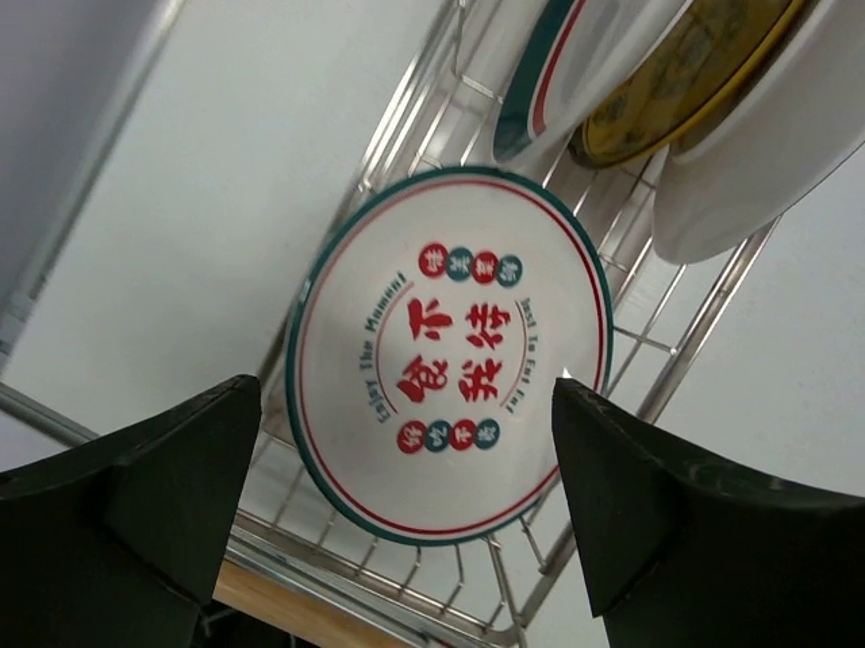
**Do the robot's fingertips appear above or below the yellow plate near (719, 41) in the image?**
below

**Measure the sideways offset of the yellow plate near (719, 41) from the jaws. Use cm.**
13.2 centimetres right

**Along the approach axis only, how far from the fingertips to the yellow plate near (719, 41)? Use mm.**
158 millimetres

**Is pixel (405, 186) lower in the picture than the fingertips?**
no

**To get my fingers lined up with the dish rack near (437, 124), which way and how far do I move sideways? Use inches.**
0.5 inches right

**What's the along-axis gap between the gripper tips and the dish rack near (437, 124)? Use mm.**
248 millimetres

